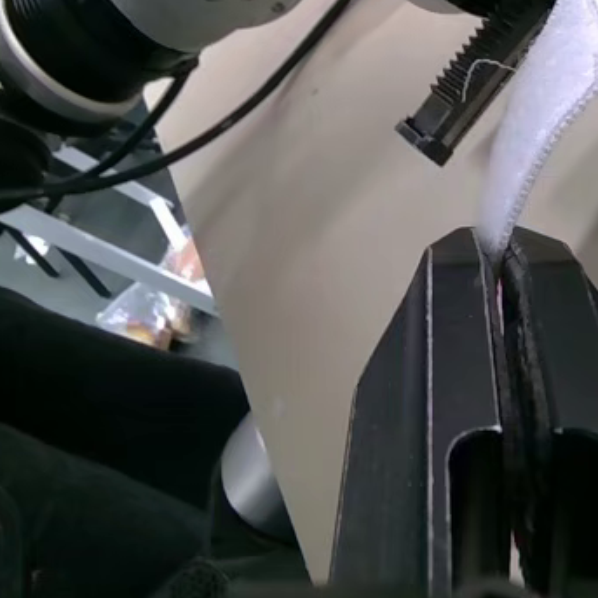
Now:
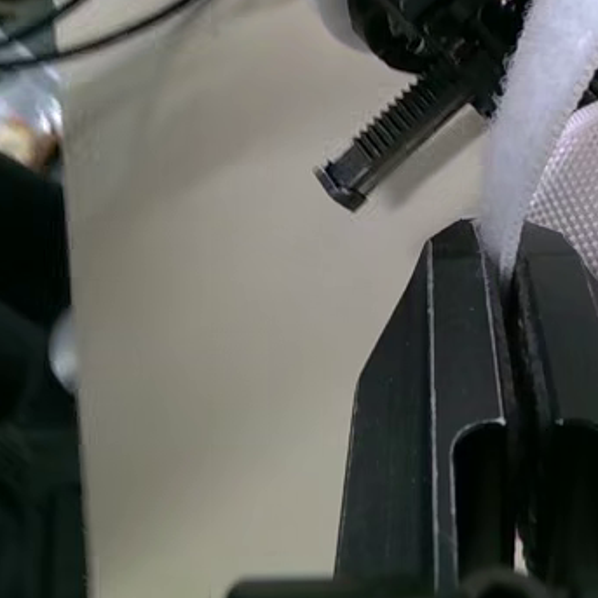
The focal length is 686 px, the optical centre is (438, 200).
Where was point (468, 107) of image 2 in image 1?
out of view
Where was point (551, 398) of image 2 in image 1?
on the gripper
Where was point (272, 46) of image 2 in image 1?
[379, 68]
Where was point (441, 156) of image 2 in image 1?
hidden
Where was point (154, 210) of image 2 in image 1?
[302, 255]
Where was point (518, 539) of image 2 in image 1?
on the gripper
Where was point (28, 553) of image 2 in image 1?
out of view
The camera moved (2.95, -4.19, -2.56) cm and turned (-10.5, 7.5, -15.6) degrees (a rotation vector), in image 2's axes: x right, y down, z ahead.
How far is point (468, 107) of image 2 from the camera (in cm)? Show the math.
In image 1: out of view, so can't triangulate
Depth ≈ 20.1 cm
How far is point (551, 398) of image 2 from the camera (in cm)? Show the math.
In image 1: it moves with the camera, so can't triangulate
Depth ≈ 6.5 cm
